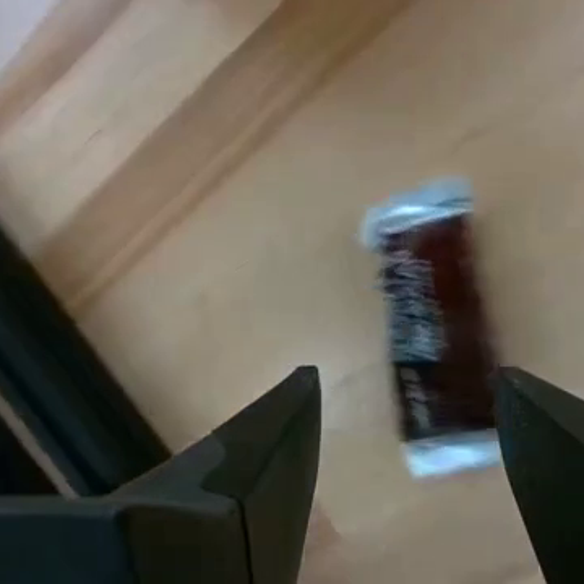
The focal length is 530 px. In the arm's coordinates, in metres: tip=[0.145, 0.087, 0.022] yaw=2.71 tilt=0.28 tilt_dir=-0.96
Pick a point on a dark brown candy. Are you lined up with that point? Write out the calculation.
Dark brown candy: at (430, 343)
Going straight down, the gripper lands at: (423, 357)
Gap right in the image ≈ 0.002 m
Gap up in the image ≈ 0.003 m
Image right, in the arm's axes = (cos(yaw), sin(yaw)) = (cos(2.71), sin(2.71)) = (-0.908, 0.418)
Image up, in the arm's axes = (-sin(yaw), cos(yaw)) = (-0.418, -0.908)
Move = gap right * image right + gap up * image up = 0.002 * (-0.908, 0.418) + 0.003 * (-0.418, -0.908) = (-0.003, -0.002) m
Target = tip + move = (0.145, 0.087) + (-0.003, -0.002) = (0.142, 0.085) m
Distance to move = sqrt((-0.003)^2 + (-0.002)^2) = 0.004 m
Lined up (within 0.02 m)? 0.004 < 0.02, so yes
